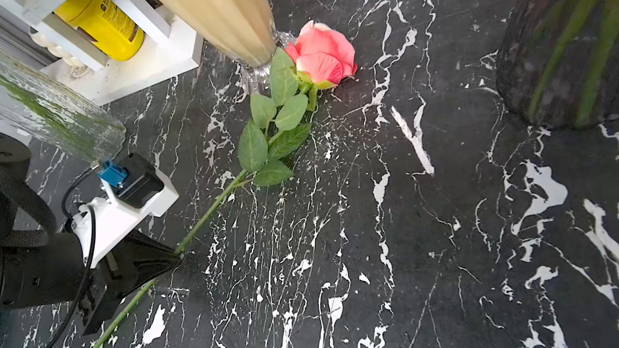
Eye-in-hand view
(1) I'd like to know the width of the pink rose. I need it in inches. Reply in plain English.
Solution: The breadth of the pink rose is about 2.4 in.
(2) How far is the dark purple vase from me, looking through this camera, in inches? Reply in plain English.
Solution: From the viewpoint of this photo, the dark purple vase is 6.9 in away.
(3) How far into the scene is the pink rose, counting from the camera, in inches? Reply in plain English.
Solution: The range from the camera to the pink rose is 12.8 in.
